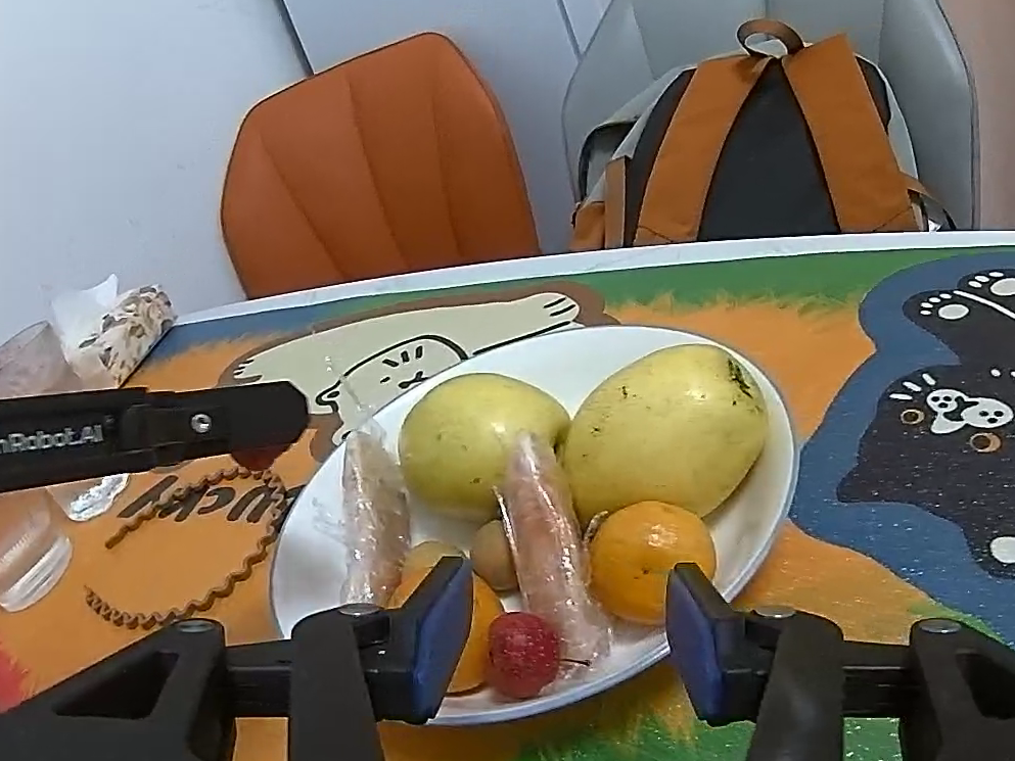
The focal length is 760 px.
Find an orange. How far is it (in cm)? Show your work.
Pixel: (637, 541)
Endpoints: (600, 602), (693, 513)
Span in the image = √((693 - 600)² + (602 - 513)²) = 129 px
Actual span ≈ 4.0 cm
Depth = focal length · actual span / span in the image = 760 · 4.0 / 129 = 23.6 cm
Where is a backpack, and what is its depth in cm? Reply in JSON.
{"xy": [745, 145], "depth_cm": 68.1}
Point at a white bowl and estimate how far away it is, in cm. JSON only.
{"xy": [569, 362], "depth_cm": 35.1}
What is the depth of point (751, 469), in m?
0.264
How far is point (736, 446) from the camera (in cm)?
24.9
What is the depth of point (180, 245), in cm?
102.7
